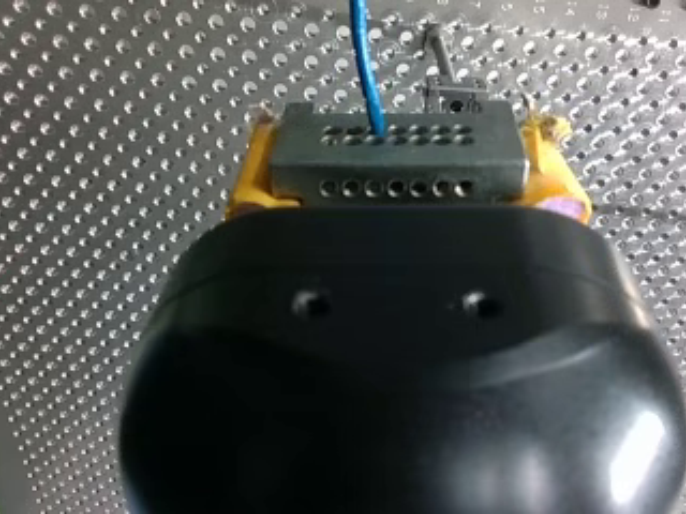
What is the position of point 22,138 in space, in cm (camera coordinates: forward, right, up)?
(46.1, -22.2, 8.3)

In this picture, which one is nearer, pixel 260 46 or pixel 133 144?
pixel 260 46

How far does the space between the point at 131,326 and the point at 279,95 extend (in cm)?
24.5

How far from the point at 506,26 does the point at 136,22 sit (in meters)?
0.234

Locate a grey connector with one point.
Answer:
(399, 146)

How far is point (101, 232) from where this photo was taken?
0.501 meters

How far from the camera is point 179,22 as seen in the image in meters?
0.413

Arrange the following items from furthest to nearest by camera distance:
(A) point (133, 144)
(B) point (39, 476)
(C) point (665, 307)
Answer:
1. (B) point (39, 476)
2. (C) point (665, 307)
3. (A) point (133, 144)

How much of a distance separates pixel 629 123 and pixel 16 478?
65.8 centimetres

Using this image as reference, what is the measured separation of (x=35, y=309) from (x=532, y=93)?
0.428m

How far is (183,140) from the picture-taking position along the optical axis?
1.497 ft

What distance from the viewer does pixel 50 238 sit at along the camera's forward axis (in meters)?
0.506

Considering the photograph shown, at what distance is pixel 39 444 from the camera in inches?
25.12

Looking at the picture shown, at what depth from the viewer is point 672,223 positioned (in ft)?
1.558

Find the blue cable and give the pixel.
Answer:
(363,58)

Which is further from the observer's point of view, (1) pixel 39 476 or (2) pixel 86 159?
(1) pixel 39 476

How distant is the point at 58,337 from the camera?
56.1cm

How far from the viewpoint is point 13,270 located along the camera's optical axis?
52.4 centimetres

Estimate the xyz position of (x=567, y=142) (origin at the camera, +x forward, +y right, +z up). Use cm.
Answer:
(44.4, 15.7, 8.0)
